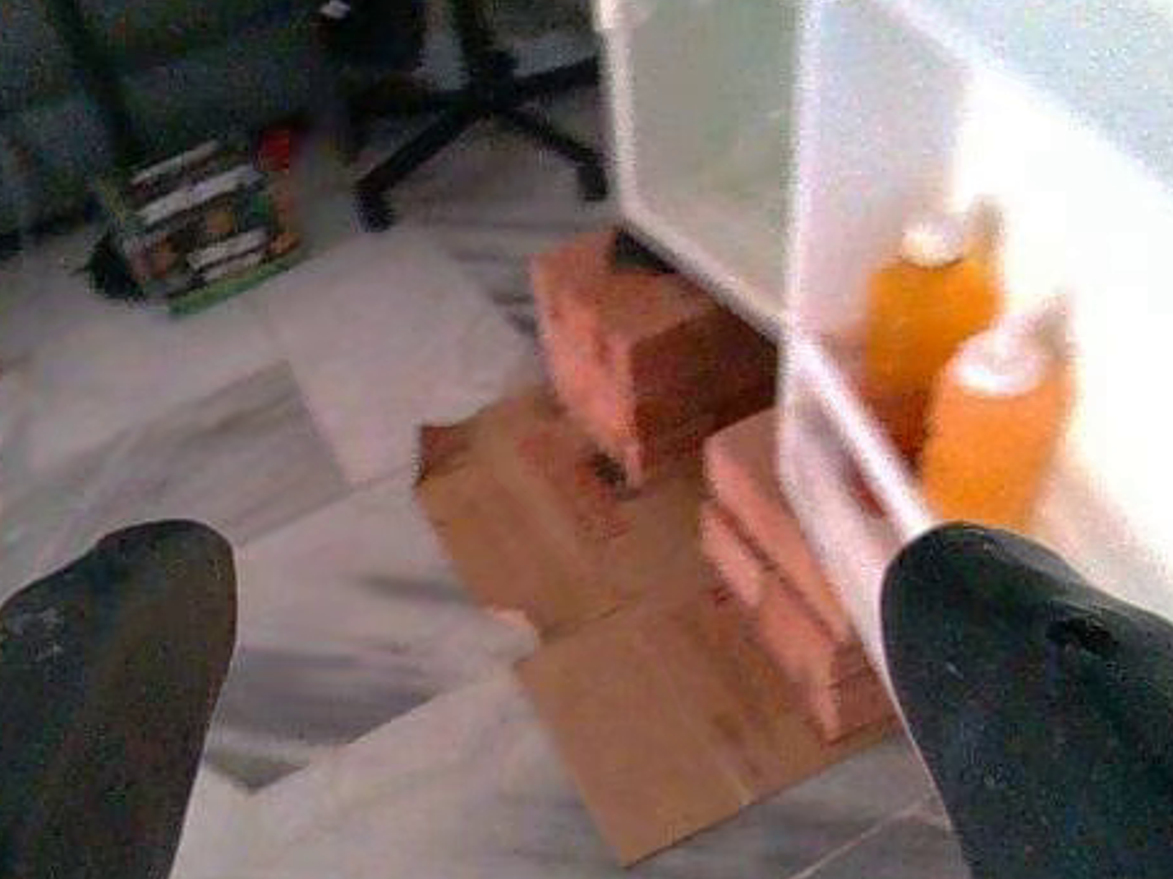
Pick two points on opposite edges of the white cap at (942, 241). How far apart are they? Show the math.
Physical size ≈ 3.1 cm
Edge pixels: (903, 241), (967, 241)
Size in the image = 967 − 903 = 64 px
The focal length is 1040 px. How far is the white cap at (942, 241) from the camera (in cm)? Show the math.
Depth = focal length × physical size ÷ size in the image = 1040 × 3.1 ÷ 64 = 50.4 cm
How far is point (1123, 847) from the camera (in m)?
0.066
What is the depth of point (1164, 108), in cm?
32.3
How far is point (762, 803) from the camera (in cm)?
86.1
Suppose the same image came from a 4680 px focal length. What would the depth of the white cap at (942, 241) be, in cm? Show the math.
Depth = focal length × physical size ÷ size in the image = 4680 × 3.1 ÷ 64 = 226.7 cm
